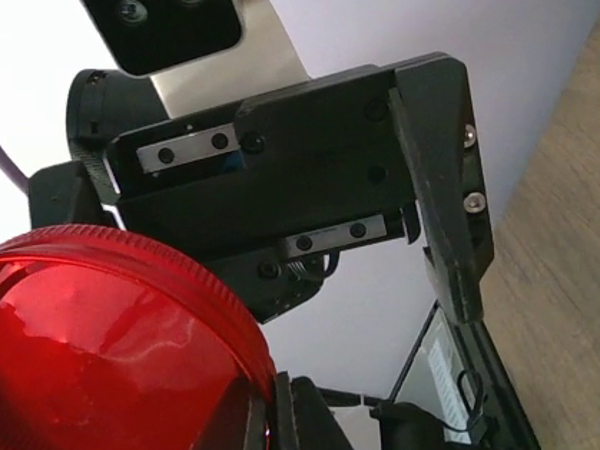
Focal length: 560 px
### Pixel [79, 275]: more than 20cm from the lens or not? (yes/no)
No.

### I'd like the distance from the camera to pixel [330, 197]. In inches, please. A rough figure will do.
8in.

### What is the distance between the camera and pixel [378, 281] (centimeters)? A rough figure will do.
81cm.

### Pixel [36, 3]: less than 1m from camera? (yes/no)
Yes.

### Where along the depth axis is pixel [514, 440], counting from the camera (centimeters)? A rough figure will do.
55cm.

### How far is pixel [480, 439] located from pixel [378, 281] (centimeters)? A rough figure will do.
27cm.

